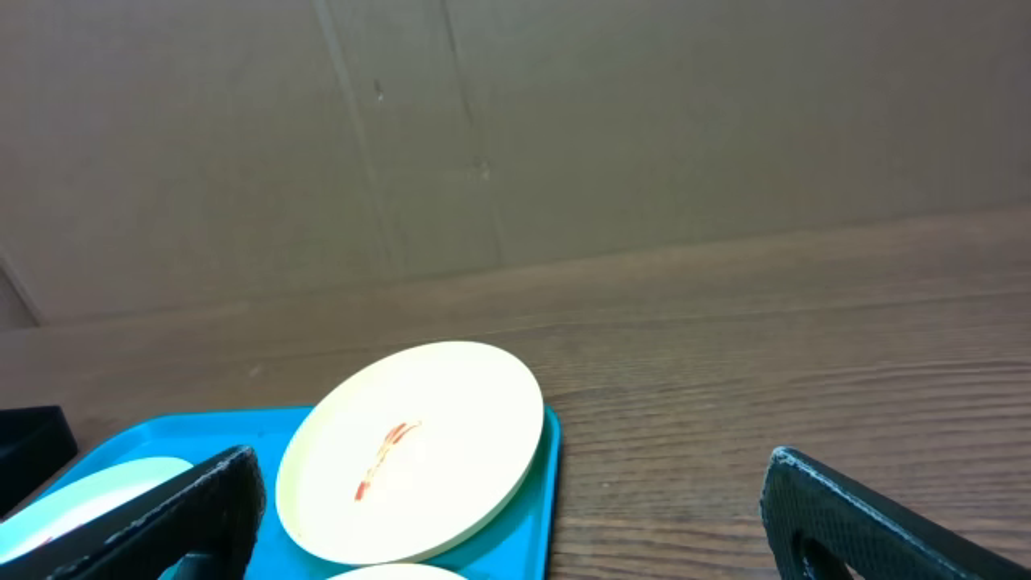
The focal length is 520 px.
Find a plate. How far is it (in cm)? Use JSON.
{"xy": [413, 445], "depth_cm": 37.3}
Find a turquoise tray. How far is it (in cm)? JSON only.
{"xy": [503, 553], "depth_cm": 28.7}
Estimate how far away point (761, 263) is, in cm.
52.2
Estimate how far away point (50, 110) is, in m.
0.694
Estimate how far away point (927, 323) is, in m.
0.383
